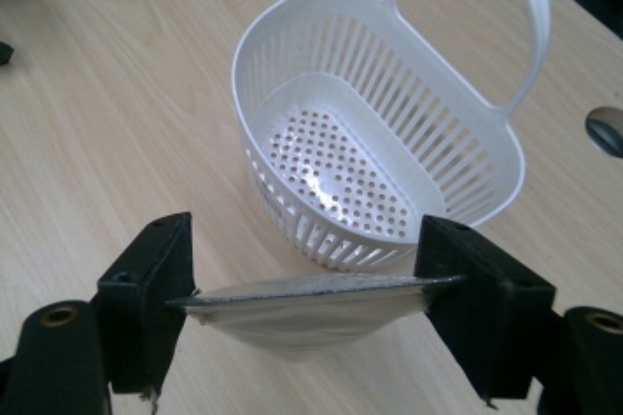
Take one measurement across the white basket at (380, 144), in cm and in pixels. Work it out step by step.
True span ~ 13.5 cm
Opposite edges: (242, 135), (513, 135)
Span in the image = 513 - 242 = 271 px
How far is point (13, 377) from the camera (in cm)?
5.2
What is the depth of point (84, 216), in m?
0.273
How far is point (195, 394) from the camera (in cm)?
23.5
